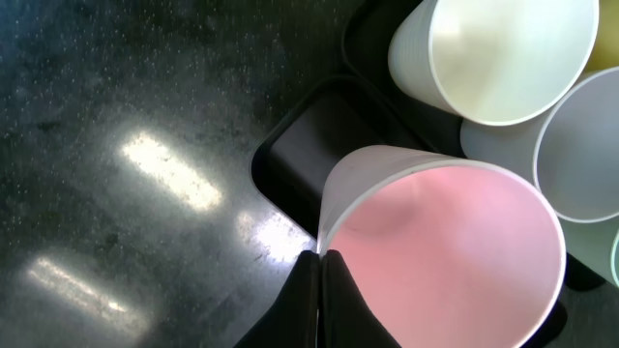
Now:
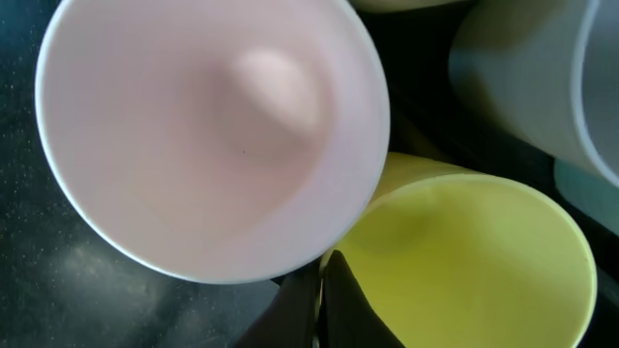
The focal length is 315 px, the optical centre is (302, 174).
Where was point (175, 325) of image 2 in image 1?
[254, 306]
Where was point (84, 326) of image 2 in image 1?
[185, 304]
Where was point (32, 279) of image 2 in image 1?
[153, 266]
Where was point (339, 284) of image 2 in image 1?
on the gripper
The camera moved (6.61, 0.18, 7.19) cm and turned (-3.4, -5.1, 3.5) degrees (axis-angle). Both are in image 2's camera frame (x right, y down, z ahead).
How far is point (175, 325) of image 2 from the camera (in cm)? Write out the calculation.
Match in image 1: (254, 306)
Lens distortion: small
With the camera's turn undone = (254, 306) rotated by (3.4, 5.1, -3.5) degrees = (290, 285)
Disparity in x = 290 − 175 = 115 px
Pixels from centre = 290 − 302 = -12 px
Depth = (focal length × move right − pixels from centre × move ahead) / disparity = (315 × 6.61 − (-12) × 7.19) / 115 = (2082.15 − (-86.28)) / 115 = 2168.43 / 115 = 18.9 cm
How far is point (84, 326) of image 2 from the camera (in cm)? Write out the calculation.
Match in image 1: (185, 304)
Lens distortion: small
With the camera's turn undone = (185, 304) rotated by (3.4, 5.1, -3.5) degrees = (225, 285)
Disparity in x = 225 − 84 = 141 px
Pixels from centre = 225 − 302 = -77 px
Depth = (focal length × move right − pixels from centre × move ahead) / disparity = (315 × 6.61 − (-77) × 7.19) / 141 = (2082.15 − (-553.63)) / 141 = 2635.78 / 141 = 18.7 cm
